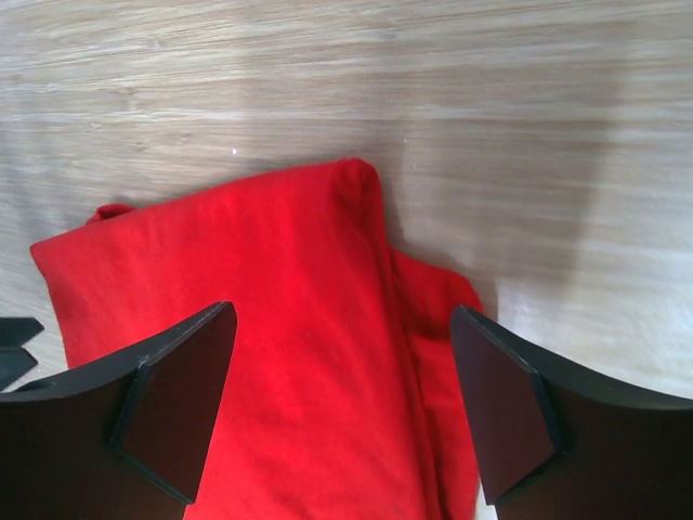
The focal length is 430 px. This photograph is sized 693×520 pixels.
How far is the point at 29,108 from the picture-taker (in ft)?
0.871

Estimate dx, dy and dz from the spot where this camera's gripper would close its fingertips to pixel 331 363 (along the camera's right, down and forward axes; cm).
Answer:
(-0.4, 2.8, 4.0)

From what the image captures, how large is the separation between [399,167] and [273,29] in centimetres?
7.6

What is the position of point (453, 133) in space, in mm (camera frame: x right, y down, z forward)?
(38, -45, 153)

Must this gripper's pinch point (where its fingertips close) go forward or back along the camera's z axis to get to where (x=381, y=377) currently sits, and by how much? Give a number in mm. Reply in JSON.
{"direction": "forward", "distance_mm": 29}

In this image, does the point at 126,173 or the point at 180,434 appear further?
the point at 126,173

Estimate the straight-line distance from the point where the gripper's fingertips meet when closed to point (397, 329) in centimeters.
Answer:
3.4

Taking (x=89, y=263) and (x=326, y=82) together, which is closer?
(x=326, y=82)

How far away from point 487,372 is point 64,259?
10.19 inches

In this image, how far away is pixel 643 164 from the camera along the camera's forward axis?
5.10 inches

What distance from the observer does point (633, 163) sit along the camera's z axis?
13.1 centimetres

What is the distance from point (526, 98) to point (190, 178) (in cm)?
16.4

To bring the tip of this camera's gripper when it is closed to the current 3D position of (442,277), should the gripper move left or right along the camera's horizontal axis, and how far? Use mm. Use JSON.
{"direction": "right", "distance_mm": 40}

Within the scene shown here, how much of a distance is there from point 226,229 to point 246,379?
0.076 metres

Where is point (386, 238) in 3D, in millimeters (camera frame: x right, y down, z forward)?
(15, -8, 169)

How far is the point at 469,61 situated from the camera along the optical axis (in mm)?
142

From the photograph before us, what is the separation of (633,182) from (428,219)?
69 mm

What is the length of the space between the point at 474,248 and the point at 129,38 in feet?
0.640

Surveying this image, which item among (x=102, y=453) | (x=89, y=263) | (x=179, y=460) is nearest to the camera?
(x=102, y=453)

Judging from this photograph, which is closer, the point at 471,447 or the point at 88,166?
the point at 471,447

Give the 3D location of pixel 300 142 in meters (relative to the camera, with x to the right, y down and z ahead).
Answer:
(-0.021, -0.050, 0.183)

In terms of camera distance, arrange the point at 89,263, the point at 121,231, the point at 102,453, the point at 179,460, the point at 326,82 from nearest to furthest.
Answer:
the point at 102,453 < the point at 179,460 < the point at 326,82 < the point at 121,231 < the point at 89,263

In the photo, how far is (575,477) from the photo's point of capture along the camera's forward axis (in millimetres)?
69

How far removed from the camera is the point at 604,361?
15.4cm

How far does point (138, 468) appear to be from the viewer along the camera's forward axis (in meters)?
0.081

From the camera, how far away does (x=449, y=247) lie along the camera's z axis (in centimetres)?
16.8

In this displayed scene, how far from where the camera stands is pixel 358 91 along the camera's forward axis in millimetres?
164
